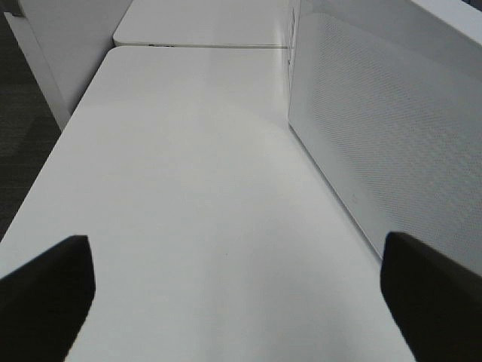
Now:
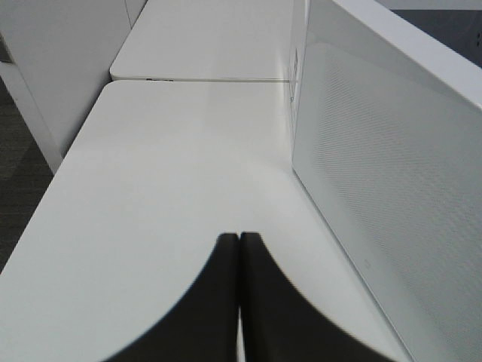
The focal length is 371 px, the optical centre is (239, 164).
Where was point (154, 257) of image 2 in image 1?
[158, 199]
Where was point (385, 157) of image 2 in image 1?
[371, 91]
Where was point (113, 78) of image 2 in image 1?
[116, 44]
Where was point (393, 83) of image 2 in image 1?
[378, 17]
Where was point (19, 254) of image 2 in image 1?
[32, 196]
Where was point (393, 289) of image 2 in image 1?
[377, 220]
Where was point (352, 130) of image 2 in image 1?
[342, 73]
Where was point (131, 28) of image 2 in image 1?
out of view
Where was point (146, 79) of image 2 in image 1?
[148, 45]
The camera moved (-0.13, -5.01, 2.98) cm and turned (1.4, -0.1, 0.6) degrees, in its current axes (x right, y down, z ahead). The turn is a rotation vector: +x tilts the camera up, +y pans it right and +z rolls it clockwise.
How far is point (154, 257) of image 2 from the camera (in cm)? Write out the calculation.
In image 1: (158, 199)
Lens distortion: small
Corrected for the turn = (158, 199) rotated by (-1.4, 0.1, -0.6) degrees = (159, 209)
Disparity in y = 209 - 257 = -48 px
Pixels from centre = 209 - 164 = 45 px
Depth = (focal length * move down - pixels from centre * move ahead) / disparity = (371 * (-5.01) - 45 * 2.98) / (-48) = (-1858.71 - 134.1) / (-48) = -1992.81 / (-48) = 41.5 cm
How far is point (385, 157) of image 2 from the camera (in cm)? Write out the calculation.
In image 1: (371, 91)
Lens distortion: small
Corrected for the turn = (371, 91) rotated by (-1.4, 0.1, -0.6) degrees = (370, 99)
Disparity in y = 99 - 157 = -58 px
Pixels from centre = 99 - 164 = -65 px
Depth = (focal length * move down - pixels from centre * move ahead) / disparity = (371 * (-5.01) - (-65) * 2.98) / (-58) = (-1858.71 - (-193.7)) / (-58) = -1665.01 / (-58) = 28.7 cm
